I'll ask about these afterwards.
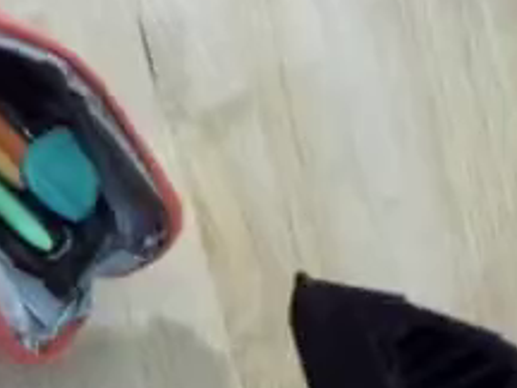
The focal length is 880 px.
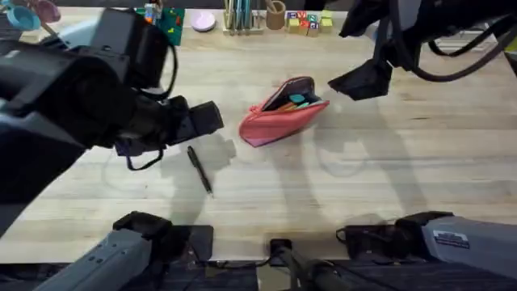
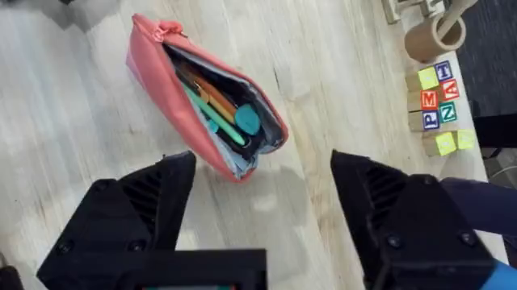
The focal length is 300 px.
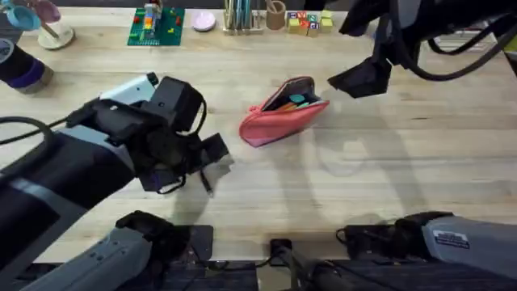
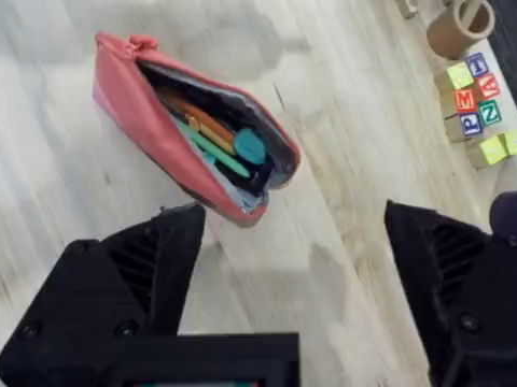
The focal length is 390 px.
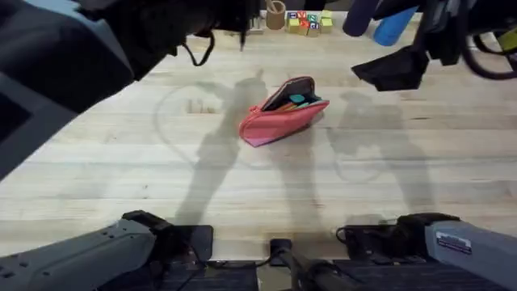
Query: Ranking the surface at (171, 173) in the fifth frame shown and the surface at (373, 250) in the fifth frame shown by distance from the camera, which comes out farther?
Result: the surface at (373, 250) in the fifth frame shown
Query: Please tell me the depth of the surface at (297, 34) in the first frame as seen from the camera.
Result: approx. 0.458 m
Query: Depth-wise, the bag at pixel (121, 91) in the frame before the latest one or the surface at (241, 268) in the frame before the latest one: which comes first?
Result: the bag at pixel (121, 91) in the frame before the latest one
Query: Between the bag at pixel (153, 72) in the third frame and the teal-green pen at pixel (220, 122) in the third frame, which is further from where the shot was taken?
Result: the teal-green pen
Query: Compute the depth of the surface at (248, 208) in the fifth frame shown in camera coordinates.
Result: approx. 0.385 m
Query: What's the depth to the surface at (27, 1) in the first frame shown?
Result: approx. 0.407 m
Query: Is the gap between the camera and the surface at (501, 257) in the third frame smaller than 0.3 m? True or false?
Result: false
